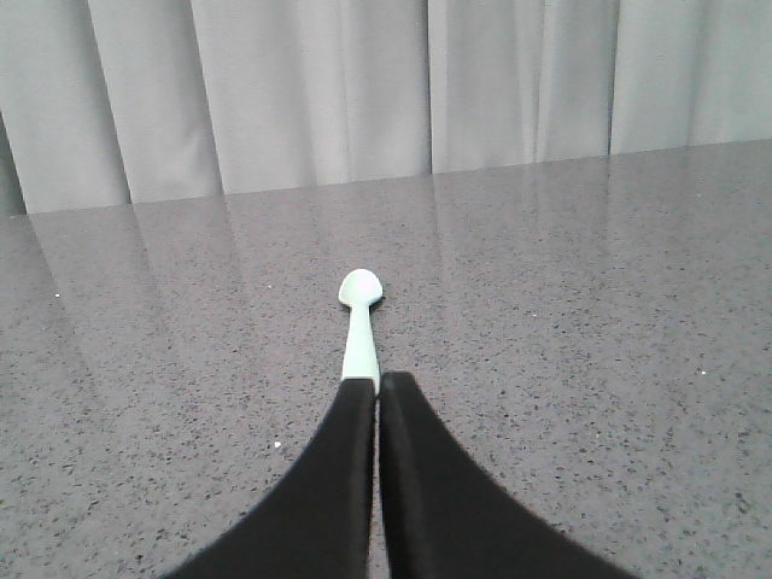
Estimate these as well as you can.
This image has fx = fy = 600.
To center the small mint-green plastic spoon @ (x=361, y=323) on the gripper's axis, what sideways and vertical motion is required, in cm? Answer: left: 0.3, then down: 10.7
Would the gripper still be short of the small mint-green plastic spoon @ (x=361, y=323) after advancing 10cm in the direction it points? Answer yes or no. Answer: yes
